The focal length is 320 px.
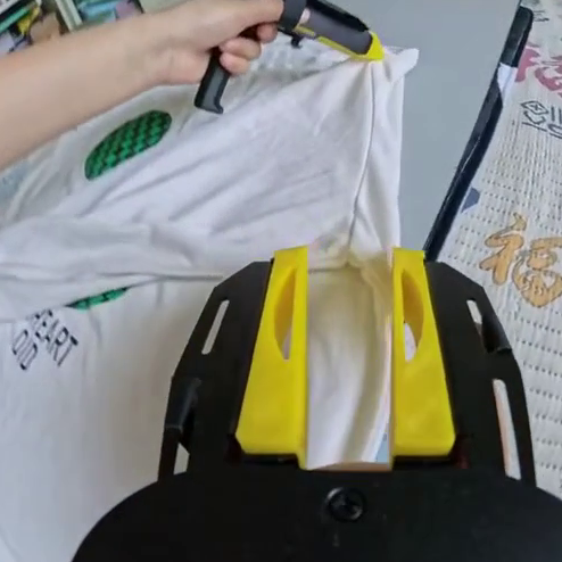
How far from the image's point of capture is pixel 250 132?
69.8 cm

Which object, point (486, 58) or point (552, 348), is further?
point (486, 58)

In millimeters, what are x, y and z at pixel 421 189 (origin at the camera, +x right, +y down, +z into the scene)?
(246, -164, 521)

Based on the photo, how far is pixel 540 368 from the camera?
0.360 m

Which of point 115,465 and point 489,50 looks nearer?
point 115,465

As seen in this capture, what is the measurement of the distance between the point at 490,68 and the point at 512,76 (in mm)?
69

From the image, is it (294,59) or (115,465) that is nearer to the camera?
(115,465)

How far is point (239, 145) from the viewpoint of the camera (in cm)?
68.9

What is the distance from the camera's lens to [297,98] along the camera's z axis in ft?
2.328

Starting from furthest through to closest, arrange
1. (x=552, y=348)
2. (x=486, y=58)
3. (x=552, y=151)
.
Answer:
(x=486, y=58) > (x=552, y=151) > (x=552, y=348)

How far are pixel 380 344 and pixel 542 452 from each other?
0.940ft

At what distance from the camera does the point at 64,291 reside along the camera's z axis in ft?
2.079

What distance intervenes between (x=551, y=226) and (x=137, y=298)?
2.492 feet

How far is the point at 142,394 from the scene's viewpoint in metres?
0.487

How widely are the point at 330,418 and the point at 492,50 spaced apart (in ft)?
3.779

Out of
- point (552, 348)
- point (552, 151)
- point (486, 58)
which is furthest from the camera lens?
point (486, 58)

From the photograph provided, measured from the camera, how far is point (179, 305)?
1.776 feet

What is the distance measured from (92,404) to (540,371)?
72.4 cm

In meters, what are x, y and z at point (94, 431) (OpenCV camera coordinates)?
(-0.325, 0.250, 0.478)

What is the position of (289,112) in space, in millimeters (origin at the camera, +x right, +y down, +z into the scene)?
(8, -392, 697)

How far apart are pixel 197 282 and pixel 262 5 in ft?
1.822

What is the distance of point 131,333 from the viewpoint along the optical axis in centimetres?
54.2

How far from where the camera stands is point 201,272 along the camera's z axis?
21.95 inches
